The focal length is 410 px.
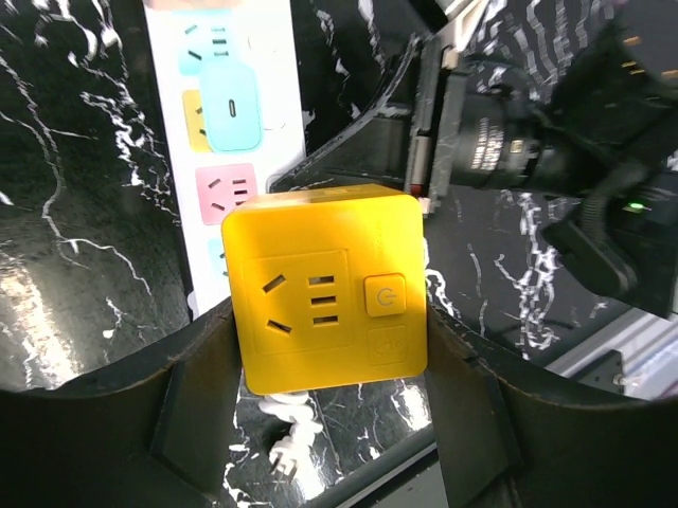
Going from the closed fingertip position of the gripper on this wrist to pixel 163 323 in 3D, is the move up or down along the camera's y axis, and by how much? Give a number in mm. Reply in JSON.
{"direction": "down", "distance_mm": 24}

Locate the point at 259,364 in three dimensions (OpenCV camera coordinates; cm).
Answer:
(-2.5, 3.3, 12.7)

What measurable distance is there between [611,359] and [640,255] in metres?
0.331

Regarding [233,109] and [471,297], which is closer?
[233,109]

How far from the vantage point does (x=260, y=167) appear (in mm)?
248

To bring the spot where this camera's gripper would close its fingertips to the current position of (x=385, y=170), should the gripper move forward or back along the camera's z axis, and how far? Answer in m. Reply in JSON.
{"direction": "forward", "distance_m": 0.095}

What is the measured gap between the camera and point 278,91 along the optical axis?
246 mm

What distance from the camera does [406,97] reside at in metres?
0.228

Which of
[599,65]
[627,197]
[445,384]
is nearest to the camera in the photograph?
[445,384]

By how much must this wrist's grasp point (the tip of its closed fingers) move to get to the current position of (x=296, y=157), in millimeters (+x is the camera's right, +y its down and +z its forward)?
(-25, -81, 104)

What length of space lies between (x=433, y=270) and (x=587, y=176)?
0.144 metres

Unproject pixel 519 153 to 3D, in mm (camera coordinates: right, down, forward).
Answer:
(107, -62, 245)

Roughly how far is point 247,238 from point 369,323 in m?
0.044

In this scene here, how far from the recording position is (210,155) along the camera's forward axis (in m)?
0.239

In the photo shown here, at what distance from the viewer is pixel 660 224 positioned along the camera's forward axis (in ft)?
0.700

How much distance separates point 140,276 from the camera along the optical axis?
261 millimetres

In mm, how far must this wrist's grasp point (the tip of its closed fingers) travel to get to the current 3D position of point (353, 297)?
27

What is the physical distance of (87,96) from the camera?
0.235m

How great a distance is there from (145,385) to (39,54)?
0.789ft

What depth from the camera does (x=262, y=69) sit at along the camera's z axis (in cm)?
24.1

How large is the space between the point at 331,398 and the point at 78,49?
29.1cm

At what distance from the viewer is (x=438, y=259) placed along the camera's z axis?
1.191ft

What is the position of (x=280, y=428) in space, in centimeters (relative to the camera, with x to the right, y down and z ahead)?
(-4.7, 13.2, 31.9)

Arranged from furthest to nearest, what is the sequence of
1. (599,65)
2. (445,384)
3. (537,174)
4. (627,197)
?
(537,174) → (627,197) → (599,65) → (445,384)

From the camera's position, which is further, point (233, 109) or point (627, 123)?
point (233, 109)

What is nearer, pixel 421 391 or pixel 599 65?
pixel 599 65

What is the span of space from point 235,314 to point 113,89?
0.634 ft
